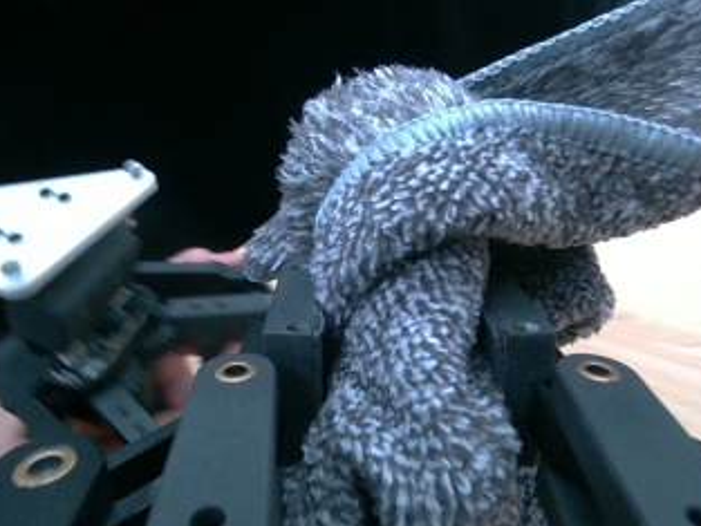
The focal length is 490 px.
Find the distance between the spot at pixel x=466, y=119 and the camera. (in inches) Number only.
3.2
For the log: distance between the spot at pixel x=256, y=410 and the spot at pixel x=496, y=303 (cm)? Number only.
4.4
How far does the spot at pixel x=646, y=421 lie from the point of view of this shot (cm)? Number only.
6.3
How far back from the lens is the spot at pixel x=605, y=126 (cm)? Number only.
7.8
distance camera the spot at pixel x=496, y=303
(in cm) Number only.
8.3
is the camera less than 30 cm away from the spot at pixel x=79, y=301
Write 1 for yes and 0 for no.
1
